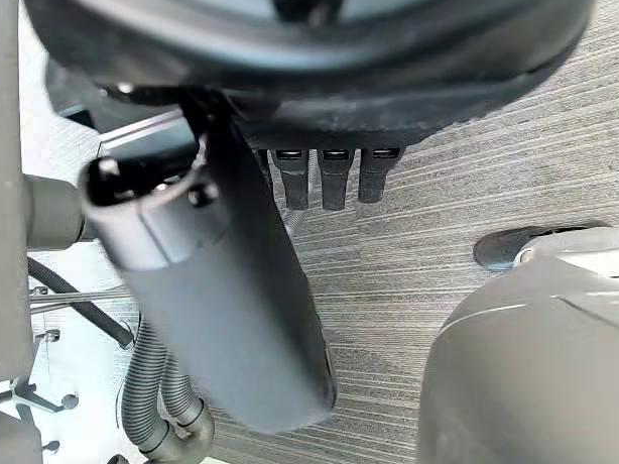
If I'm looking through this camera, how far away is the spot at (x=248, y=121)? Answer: Approximately 6.8 centimetres
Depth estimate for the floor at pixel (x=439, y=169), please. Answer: Approximately 61.1 centimetres
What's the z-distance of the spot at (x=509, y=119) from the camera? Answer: Approximately 55.1 centimetres
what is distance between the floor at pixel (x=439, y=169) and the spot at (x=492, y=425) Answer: Approximately 56.9 centimetres
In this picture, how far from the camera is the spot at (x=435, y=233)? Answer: Approximately 61.7 centimetres
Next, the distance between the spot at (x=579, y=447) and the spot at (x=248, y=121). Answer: Approximately 13.6 centimetres
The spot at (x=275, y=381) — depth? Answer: Approximately 6.5 centimetres
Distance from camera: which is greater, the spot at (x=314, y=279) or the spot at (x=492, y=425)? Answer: The spot at (x=314, y=279)
